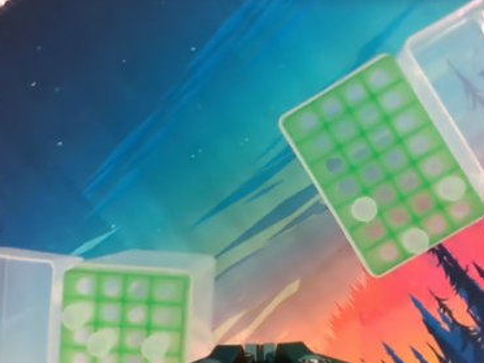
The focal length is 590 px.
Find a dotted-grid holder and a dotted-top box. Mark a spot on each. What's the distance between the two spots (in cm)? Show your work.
Dotted-grid holder: at (124, 306), depth ≈ 39.6 cm
Dotted-top box: at (401, 198), depth ≈ 38.1 cm
Difference across the image ≈ 19.7 cm
Depth difference = 39.6 - 38.1 = 1.5 cm
Straight-line distance = √(difference across the image² + depth difference²) = √(19.7² + 1.5²) = 19.8 cm
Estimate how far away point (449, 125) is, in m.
0.387
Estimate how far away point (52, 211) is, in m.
0.535
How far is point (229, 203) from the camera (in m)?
0.524
